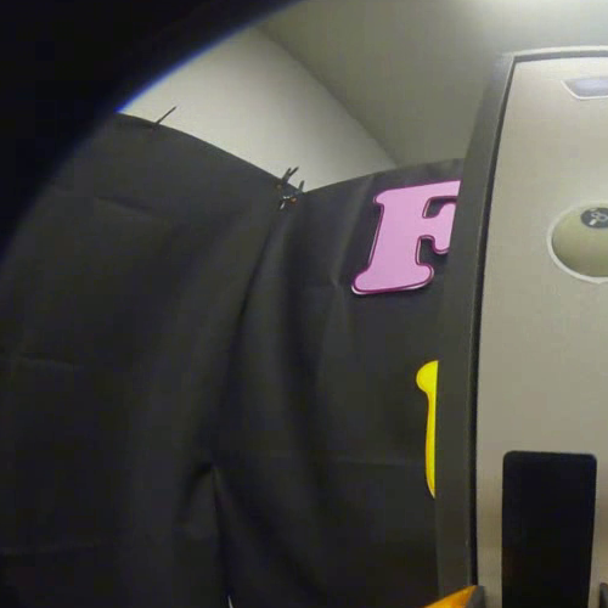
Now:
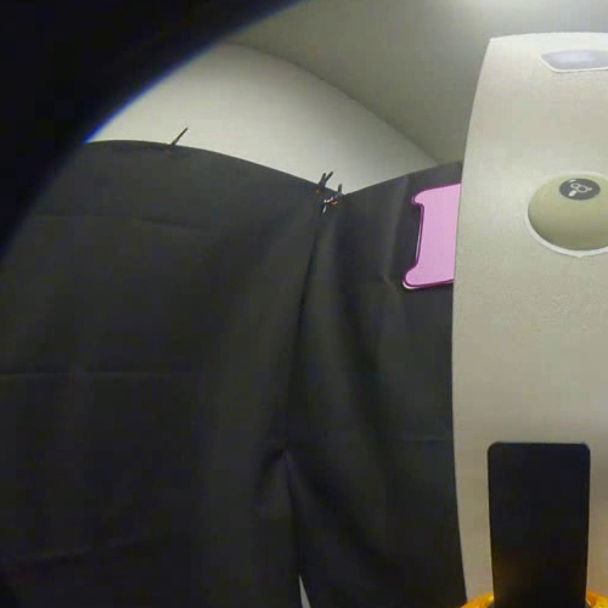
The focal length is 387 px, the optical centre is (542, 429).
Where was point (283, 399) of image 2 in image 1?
[217, 406]
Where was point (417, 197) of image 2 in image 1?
[378, 198]
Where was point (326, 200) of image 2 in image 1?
[286, 196]
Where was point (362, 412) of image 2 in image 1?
[297, 426]
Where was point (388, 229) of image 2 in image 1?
[344, 229]
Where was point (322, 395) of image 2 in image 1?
[256, 404]
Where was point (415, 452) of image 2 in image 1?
[350, 473]
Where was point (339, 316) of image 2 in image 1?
[282, 320]
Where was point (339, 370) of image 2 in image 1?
[276, 378]
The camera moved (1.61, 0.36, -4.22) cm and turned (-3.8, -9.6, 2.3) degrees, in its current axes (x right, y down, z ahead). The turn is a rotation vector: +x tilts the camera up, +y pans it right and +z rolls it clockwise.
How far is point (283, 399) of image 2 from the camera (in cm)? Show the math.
Same point in image 1: (217, 406)
Lens distortion: too large to triangulate
Estimated depth ≈ 73.3 cm
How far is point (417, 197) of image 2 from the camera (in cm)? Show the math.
Same point in image 1: (378, 198)
Lens distortion: too large to triangulate
Estimated depth ≈ 74.7 cm
